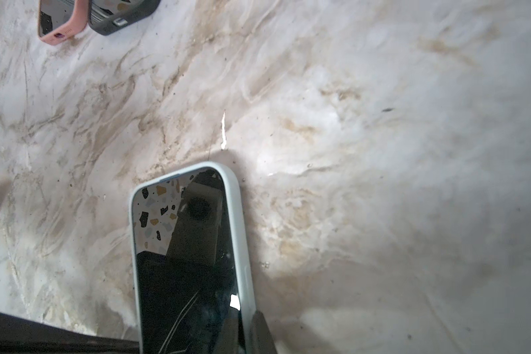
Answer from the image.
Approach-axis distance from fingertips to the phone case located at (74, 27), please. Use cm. 17 centimetres
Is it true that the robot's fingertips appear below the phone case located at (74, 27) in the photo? yes
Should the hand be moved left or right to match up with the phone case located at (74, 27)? left
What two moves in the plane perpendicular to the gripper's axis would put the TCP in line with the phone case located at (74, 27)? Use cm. 15 centimetres left and 12 centimetres up
